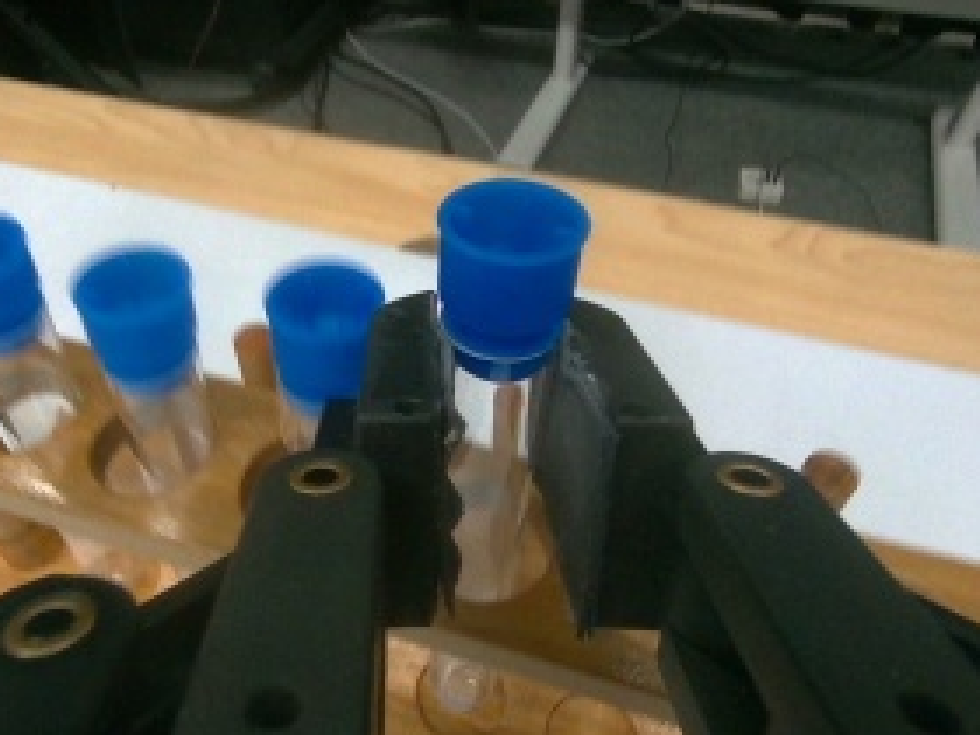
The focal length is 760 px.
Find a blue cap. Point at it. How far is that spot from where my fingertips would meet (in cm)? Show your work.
Where the fingertips would meet: at (475, 365), depth: about 11.2 cm
Blue cap: at (131, 295), depth: about 10.7 cm
Forward = object depth - fingertip depth = 10.7 - 11.2 = -0.5 cm
Right of the fingertips: about -4.9 cm
Down from the fingertips: about -1.0 cm
Total distance = sqrt(forward^2 + right^2 + down^2) = sqrt((-0.5)^2 + (-4.9)^2 + (-1.0)^2) = 5.0 cm
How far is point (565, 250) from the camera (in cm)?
6.9
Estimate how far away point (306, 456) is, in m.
0.071
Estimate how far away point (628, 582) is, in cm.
7.9
